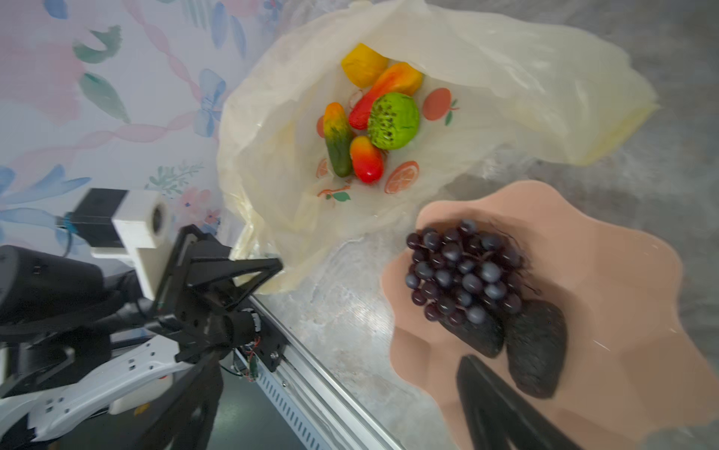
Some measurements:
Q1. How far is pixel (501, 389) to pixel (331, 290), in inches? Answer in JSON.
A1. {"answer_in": 15.0}

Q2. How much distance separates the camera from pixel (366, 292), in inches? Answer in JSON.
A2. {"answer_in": 15.9}

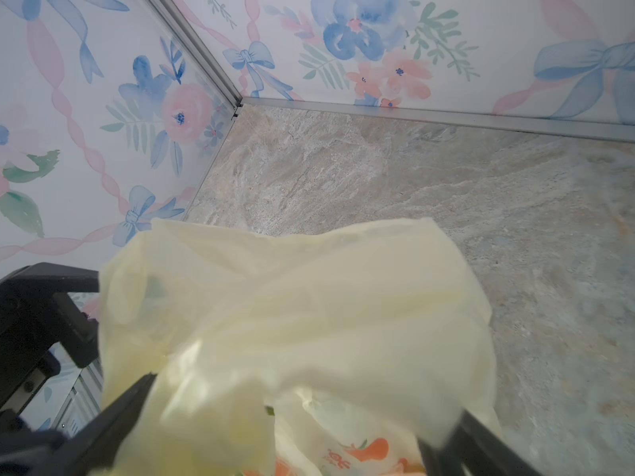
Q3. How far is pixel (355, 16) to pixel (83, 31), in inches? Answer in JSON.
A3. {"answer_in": 18.4}

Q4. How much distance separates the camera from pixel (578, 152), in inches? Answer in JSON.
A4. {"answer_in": 15.2}

